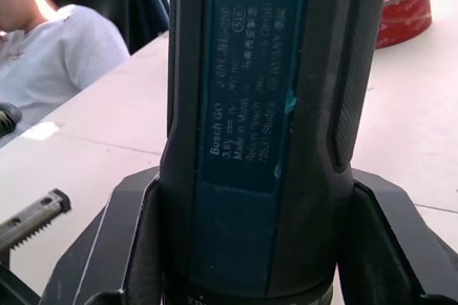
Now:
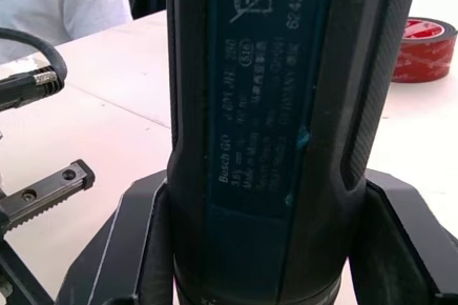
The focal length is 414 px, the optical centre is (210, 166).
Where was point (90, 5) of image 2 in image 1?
[89, 55]
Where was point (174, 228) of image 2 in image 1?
on the gripper
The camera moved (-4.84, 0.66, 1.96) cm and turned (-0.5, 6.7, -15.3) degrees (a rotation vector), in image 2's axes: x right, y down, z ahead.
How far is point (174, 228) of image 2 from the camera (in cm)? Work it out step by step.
Match in image 1: it moves with the camera, so can't triangulate
Depth by eye ≈ 8.0 cm
